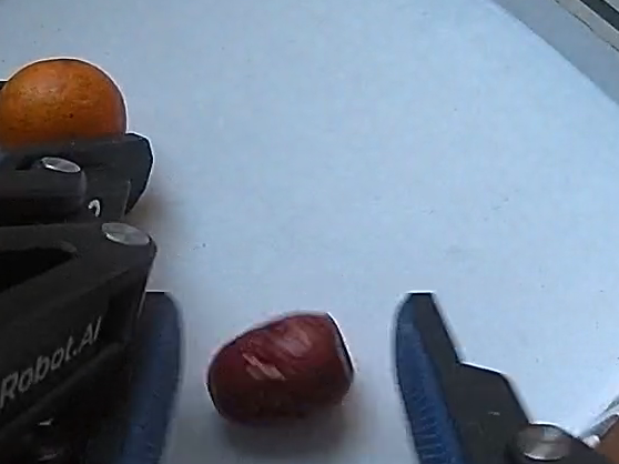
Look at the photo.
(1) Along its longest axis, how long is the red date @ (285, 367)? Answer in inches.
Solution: approximately 1.1 in
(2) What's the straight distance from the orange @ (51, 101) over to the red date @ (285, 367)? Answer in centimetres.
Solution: approximately 7.6 cm
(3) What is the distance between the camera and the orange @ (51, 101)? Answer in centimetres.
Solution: approximately 14.5 cm
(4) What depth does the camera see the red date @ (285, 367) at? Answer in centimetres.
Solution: approximately 12.1 cm
